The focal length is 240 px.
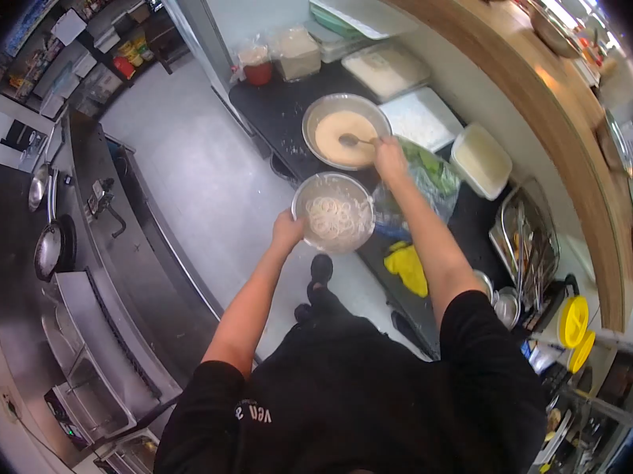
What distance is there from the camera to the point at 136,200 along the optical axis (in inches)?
45.19

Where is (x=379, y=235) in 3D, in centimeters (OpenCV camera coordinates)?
(16.4, -0.6, 61.8)

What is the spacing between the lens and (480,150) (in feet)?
1.99

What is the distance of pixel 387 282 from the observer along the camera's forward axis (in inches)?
24.71

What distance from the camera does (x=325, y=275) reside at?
51.23 inches

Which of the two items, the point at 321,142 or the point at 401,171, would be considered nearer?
the point at 401,171

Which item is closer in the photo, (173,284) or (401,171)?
(401,171)

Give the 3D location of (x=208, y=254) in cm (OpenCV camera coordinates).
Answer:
(-63.4, 9.9, 132.9)

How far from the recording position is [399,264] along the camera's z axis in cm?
60.1

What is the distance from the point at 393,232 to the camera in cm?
60.7

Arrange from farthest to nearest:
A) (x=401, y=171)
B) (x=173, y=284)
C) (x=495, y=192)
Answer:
(x=173, y=284)
(x=495, y=192)
(x=401, y=171)

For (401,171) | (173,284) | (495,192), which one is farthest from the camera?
(173,284)

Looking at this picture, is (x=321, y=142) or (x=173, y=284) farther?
(x=173, y=284)

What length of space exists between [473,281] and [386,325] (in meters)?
1.06

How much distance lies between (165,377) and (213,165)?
1.27 metres

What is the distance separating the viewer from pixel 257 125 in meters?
0.68

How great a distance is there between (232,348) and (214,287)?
3.347ft

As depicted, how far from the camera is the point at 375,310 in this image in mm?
1379

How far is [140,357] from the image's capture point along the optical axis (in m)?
0.55

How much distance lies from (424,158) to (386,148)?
7.94 inches

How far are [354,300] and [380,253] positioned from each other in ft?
3.08

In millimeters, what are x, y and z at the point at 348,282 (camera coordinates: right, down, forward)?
(204, 292, 1527)

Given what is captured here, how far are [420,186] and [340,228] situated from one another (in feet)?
0.85
